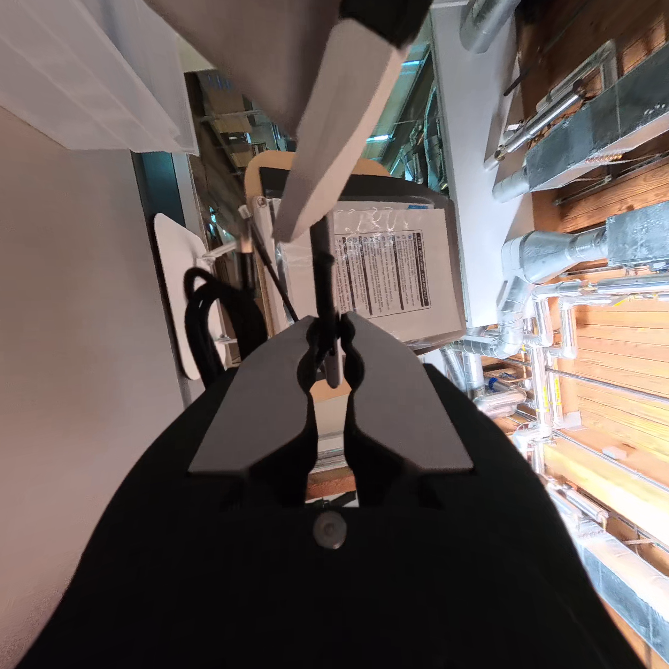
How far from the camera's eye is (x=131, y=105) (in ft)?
0.618

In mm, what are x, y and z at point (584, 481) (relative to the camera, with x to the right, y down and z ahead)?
(2101, 1234, 2359)

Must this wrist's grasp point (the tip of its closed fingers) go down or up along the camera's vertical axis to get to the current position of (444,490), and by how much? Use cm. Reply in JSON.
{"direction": "down", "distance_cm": 4.1}

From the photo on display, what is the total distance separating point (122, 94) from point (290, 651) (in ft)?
0.896

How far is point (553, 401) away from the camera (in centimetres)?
274.7

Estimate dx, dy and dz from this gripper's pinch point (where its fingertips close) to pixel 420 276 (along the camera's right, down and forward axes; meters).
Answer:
(0.141, -0.086, 0.310)

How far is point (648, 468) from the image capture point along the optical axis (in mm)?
2231

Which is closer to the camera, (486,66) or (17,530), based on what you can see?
(17,530)

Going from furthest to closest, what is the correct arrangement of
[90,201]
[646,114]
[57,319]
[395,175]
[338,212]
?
[395,175] > [646,114] > [338,212] > [90,201] > [57,319]

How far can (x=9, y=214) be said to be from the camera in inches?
7.10

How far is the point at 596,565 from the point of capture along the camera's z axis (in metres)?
2.043

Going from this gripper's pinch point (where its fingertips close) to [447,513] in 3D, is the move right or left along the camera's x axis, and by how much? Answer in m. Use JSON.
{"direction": "right", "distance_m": 0.023}

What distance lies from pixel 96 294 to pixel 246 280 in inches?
8.13

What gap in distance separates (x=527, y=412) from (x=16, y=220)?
4.174 m

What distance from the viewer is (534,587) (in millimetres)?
43

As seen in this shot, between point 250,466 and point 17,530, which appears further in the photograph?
point 17,530

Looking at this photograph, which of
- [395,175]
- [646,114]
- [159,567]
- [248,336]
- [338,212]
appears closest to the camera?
[159,567]

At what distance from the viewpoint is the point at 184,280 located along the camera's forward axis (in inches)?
14.73

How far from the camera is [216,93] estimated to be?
113.93 inches

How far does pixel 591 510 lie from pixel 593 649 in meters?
3.307

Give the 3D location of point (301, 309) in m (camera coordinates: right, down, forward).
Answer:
(-0.045, -0.034, 0.378)

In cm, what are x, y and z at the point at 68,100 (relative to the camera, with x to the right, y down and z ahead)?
(-17.4, -15.3, 18.3)

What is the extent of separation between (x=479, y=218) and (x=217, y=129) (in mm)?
3004

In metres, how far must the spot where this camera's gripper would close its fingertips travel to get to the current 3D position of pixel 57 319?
0.206

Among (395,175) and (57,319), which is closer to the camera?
(57,319)

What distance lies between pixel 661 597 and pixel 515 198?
3.116 metres

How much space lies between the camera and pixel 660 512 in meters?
1.842
